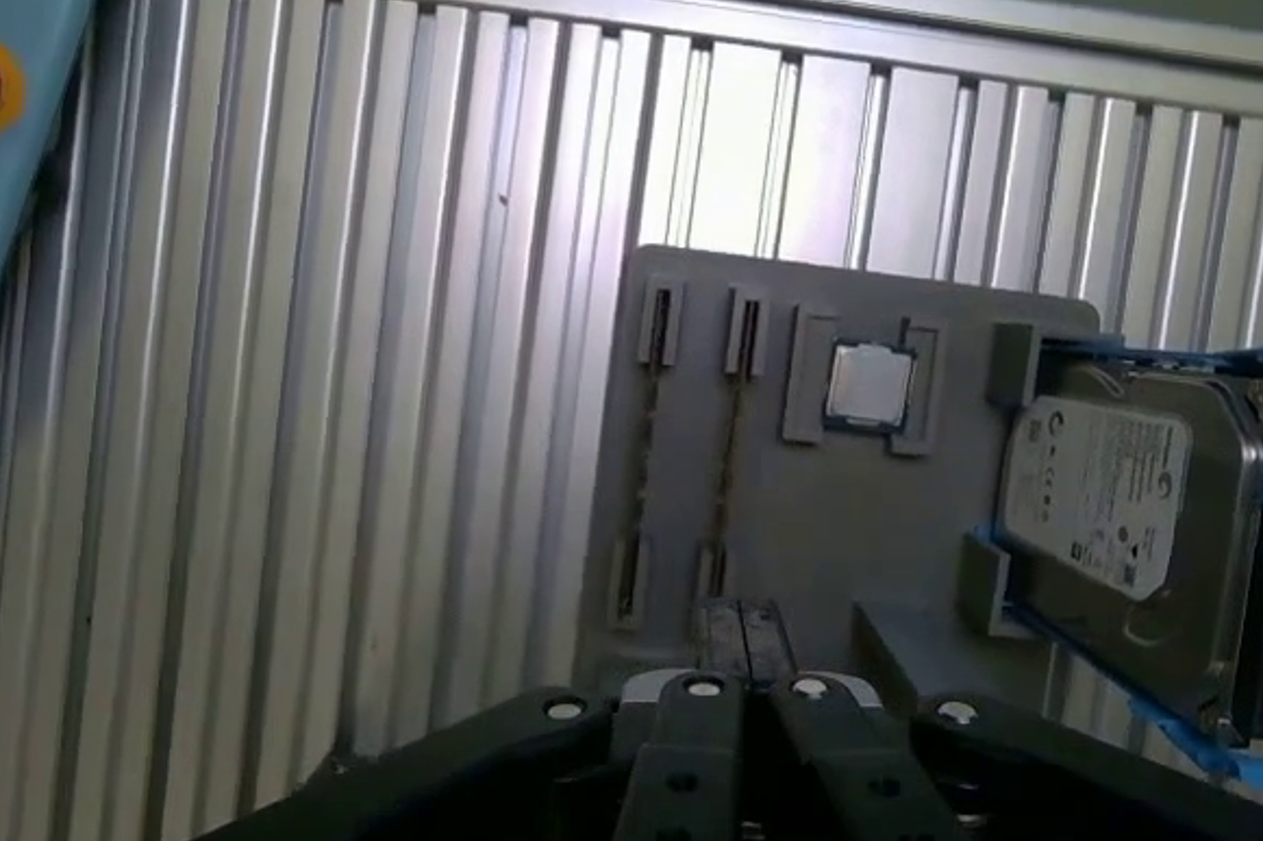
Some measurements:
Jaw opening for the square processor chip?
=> Maybe 3.4 cm.
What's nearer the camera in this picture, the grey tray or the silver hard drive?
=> The silver hard drive is nearer the lens.
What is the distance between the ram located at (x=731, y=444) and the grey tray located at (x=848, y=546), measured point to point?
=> ~6.9 cm
